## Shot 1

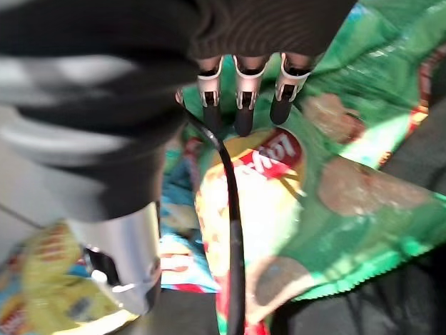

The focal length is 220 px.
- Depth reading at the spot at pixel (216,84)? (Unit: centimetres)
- approx. 15 cm
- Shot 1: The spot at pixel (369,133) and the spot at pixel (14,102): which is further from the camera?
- the spot at pixel (369,133)
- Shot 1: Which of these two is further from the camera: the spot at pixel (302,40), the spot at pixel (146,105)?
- the spot at pixel (302,40)
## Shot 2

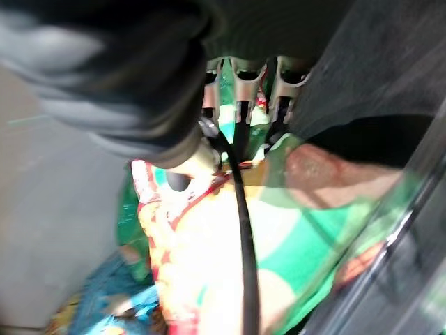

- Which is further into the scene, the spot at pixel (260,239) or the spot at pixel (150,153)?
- the spot at pixel (260,239)
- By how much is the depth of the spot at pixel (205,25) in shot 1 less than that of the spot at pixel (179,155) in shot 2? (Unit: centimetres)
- 3 cm
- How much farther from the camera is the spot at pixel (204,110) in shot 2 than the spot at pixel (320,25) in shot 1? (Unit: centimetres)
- 7 cm
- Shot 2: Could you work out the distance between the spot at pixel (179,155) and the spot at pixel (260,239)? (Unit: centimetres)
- approx. 8 cm
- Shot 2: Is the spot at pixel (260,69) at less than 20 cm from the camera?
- yes
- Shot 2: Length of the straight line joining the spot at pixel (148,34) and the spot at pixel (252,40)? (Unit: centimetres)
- approx. 3 cm
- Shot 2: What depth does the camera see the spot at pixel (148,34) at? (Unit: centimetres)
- approx. 4 cm
